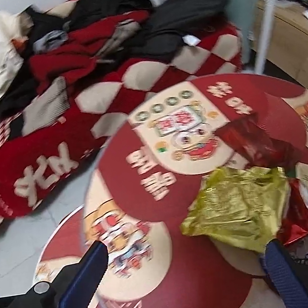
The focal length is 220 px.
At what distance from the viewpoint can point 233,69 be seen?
0.886m

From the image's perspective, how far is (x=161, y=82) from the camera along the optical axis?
29.53 inches

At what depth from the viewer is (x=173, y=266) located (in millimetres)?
273

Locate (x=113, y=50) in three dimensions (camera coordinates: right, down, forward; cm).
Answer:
(-14.1, -34.3, 67.7)

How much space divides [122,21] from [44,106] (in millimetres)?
352

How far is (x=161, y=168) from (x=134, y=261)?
148 mm

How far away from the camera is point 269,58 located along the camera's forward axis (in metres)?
0.825

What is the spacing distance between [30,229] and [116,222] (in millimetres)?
707

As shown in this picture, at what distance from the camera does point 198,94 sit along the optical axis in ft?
1.404

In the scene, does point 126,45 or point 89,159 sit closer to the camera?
point 126,45

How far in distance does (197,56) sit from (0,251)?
1.152 m

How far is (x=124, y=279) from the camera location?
0.896ft

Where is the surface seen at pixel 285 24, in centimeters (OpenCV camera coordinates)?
(46.8, -51.6, 63.4)

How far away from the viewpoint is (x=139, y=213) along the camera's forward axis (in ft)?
1.051

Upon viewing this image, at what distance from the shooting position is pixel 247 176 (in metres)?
0.266

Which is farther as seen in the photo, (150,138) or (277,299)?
(150,138)

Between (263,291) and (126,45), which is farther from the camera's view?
(126,45)

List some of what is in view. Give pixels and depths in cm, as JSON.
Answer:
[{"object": "gold foil wrapper", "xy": [241, 207], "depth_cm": 24.2}, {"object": "red wrapper", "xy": [253, 142], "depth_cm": 30.8}]
